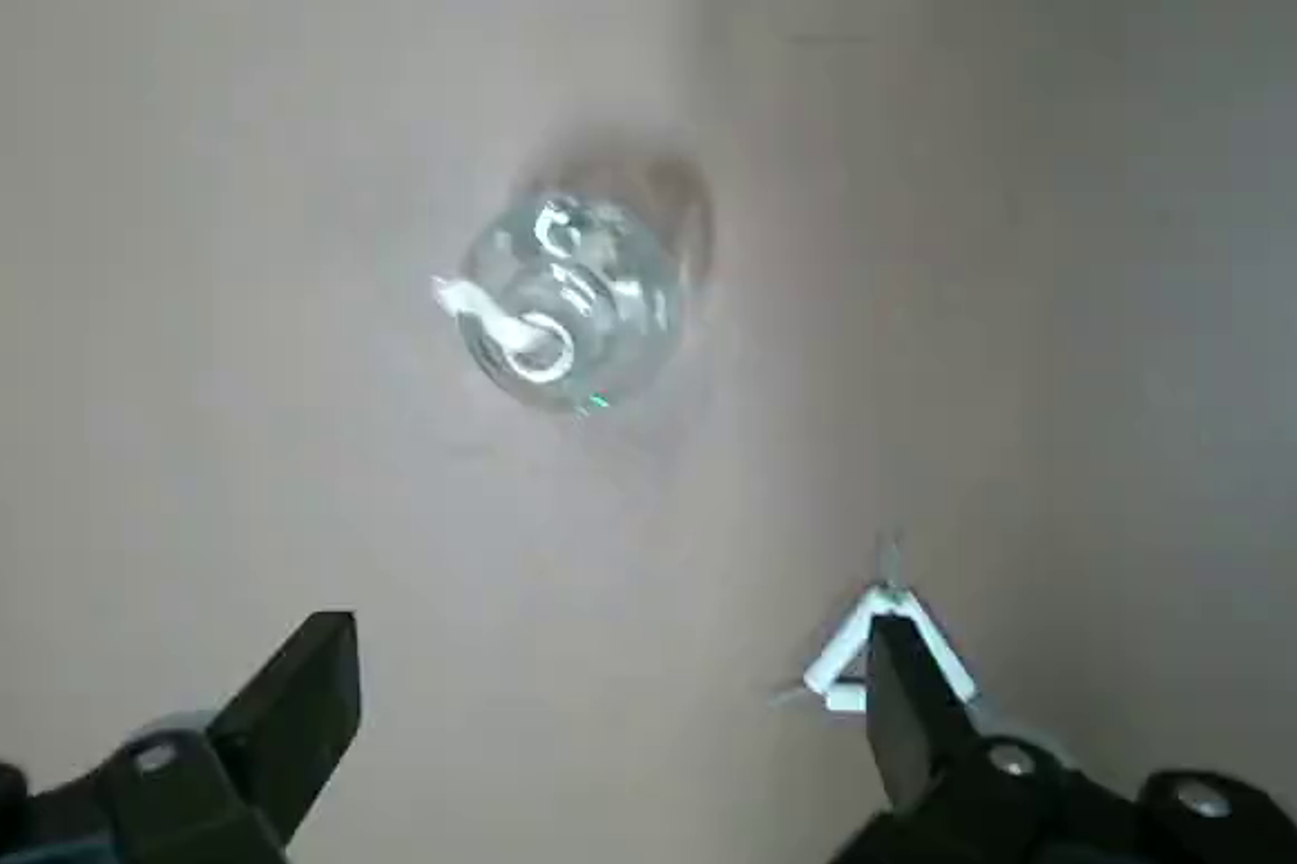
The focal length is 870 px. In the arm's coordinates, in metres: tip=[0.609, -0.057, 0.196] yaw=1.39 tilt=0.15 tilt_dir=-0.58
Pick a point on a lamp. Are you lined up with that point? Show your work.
Lamp: at (568, 302)
Going straight down, the gripper lands at: (682, 342)
Error right in the picture ≈ -0.033 m
Error up in the picture ≈ 0.030 m
Picture right, in the arm's axes = (cos(yaw), sin(yaw)) = (cos(1.39), sin(1.39)) = (0.180, 0.984)
Picture up, in the arm's axes = (-sin(yaw), cos(yaw)) = (-0.984, 0.180)
Move = error right × picture right + error up × picture up = -0.033 × (0.180, 0.984) + 0.030 × (-0.984, 0.180) = (-0.035, -0.027) m
New position = tip + move = (0.609, -0.057) + (-0.035, -0.027) = (0.574, -0.084) m
Length of the move = √((-0.035)² + (-0.027)²) = 0.044 m
Lined up (within 0.02 m)? 0.044 ≥ 0.02, so no
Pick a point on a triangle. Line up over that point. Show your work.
Triangle: at (840, 648)
Going straight down, the gripper lands at: (682, 342)
Error right in the picture ≈ 0.070 m
Error up in the picture ≈ -0.140 m
Picture right, in the arm's axes = (cos(yaw), sin(yaw)) = (cos(1.39), sin(1.39)) = (0.180, 0.984)
Picture up, in the arm's axes = (-sin(yaw), cos(yaw)) = (-0.984, 0.180)
Move = error right × picture right + error up × picture up = 0.070 × (0.180, 0.984) + (-0.140) × (-0.984, 0.180) = (0.150, 0.044) m
New position = tip + move = (0.609, -0.057) + (0.150, 0.044) = (0.759, -0.013) m
Length of the move = √(0.150² + 0.044²) = 0.156 m
Lined up to begin with (within 0.02 m)? 0.156 ≥ 0.02, so no
